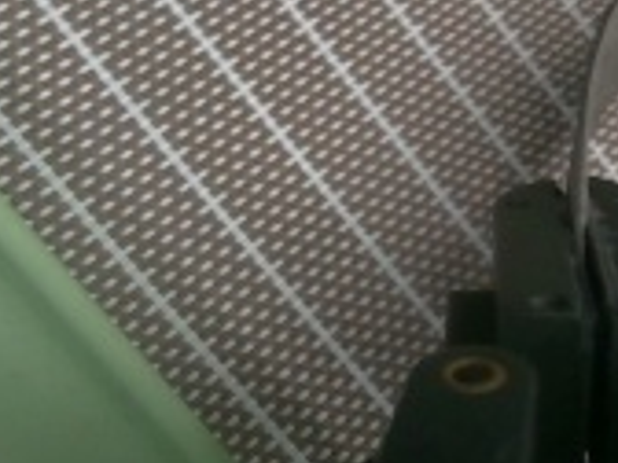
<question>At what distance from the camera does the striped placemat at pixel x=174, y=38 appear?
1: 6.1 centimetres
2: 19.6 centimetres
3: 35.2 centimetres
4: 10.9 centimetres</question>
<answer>4</answer>
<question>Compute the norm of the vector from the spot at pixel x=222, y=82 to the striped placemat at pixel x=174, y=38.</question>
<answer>0.8 centimetres.</answer>
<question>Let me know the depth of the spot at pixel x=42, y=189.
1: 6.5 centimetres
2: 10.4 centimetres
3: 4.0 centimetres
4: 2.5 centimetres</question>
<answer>2</answer>
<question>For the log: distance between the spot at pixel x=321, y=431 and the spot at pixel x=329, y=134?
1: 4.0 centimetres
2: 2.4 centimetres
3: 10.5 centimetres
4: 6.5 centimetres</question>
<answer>1</answer>
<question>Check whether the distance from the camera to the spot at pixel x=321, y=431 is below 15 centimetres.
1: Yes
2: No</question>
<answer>1</answer>
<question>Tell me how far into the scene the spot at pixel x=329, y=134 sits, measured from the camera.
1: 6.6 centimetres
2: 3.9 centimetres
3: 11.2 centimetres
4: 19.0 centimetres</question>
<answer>3</answer>
